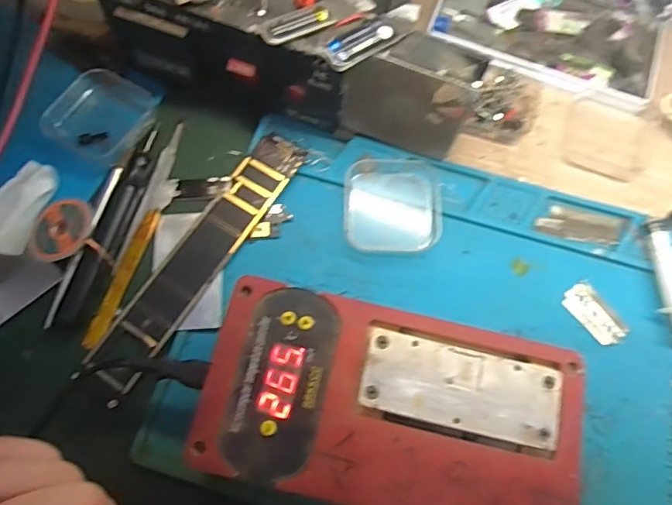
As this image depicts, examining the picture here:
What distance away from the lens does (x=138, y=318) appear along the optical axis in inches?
13.00

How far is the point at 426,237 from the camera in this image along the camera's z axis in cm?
35.7

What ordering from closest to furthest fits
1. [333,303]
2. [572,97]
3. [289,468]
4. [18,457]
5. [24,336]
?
[18,457]
[289,468]
[333,303]
[24,336]
[572,97]

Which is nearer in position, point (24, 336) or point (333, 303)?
point (333, 303)

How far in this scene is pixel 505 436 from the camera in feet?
0.862

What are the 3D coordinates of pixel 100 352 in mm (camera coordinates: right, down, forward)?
(-144, 61, 324)

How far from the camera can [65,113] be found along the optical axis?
36.4 cm

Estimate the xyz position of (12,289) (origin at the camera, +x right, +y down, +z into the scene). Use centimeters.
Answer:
(-20.4, 2.3, 33.4)

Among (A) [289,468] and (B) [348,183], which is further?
(B) [348,183]

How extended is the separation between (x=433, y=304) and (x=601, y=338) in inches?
4.24

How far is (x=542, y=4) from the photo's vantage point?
42.5 cm

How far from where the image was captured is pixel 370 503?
0.838 ft

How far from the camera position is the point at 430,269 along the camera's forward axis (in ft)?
1.167

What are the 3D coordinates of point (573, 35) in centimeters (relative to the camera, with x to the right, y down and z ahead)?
(18.8, -17.2, 42.0)

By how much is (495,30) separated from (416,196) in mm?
166

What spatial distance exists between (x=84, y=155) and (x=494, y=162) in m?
0.287

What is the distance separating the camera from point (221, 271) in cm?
34.1

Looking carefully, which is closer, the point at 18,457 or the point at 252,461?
the point at 18,457

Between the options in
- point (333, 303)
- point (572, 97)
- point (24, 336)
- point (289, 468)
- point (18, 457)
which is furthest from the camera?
point (572, 97)

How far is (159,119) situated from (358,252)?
6.55 inches

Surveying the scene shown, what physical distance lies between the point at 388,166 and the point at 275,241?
0.310ft

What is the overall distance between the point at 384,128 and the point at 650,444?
0.854 feet

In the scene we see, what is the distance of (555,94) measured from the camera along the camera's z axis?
0.399m
